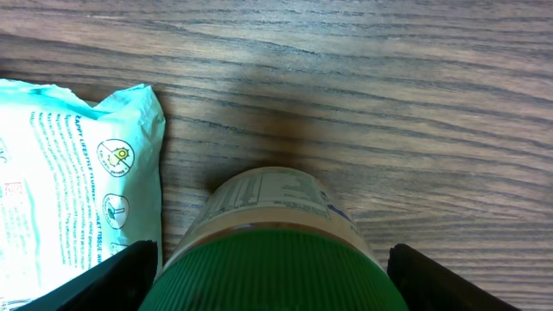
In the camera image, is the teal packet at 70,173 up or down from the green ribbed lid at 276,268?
up
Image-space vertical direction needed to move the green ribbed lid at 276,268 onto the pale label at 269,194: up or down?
up
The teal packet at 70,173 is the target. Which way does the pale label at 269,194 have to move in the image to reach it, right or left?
left
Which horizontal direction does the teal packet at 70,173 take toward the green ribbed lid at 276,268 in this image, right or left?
right
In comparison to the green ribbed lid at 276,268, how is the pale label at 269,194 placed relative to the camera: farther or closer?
farther
